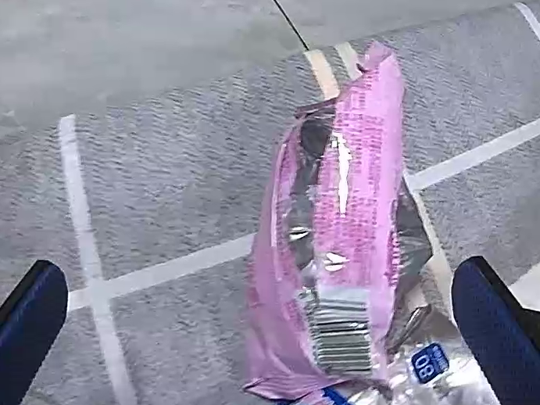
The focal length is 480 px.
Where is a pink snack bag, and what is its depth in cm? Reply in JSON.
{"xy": [323, 247], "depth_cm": 13.7}
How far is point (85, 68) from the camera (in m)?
0.49
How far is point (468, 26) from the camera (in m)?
0.23
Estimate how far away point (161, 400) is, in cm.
15.2
